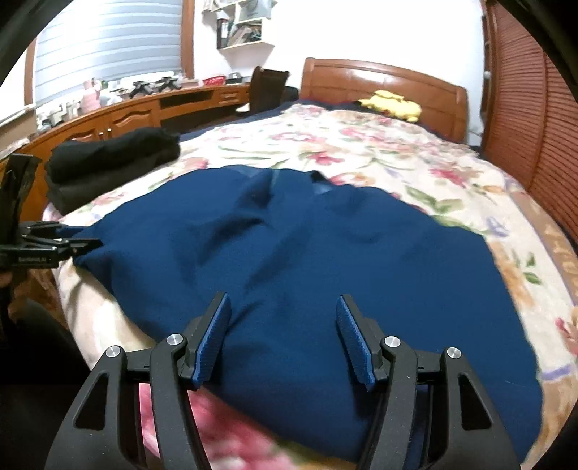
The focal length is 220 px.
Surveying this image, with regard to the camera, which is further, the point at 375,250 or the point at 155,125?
the point at 155,125

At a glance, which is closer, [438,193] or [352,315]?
[352,315]

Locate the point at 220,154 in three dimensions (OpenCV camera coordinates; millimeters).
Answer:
(-165, -227, 550)

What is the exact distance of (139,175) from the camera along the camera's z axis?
1.456ft

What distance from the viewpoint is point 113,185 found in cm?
38.4

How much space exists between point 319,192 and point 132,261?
0.251 m

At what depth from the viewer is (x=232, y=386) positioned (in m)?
0.086

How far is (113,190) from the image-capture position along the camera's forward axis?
0.378 m

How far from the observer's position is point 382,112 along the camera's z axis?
1.293 meters

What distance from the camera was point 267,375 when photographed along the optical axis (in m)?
0.087

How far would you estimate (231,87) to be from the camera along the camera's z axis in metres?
1.505

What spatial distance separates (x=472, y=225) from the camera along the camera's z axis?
291 mm

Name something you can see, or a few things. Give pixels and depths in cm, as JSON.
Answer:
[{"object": "wooden desk", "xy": [126, 115], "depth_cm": 86.5}, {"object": "large dark blue garment", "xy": [289, 246], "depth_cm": 19.5}, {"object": "yellow plush toy", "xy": [393, 103], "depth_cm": 124.2}]

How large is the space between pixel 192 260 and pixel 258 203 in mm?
130

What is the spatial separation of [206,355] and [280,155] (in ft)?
1.733

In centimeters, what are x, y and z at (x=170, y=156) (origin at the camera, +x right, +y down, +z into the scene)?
(-30.1, -22.2, 51.5)

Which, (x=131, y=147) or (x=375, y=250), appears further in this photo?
(x=131, y=147)

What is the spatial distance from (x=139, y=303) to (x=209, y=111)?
1.759 meters
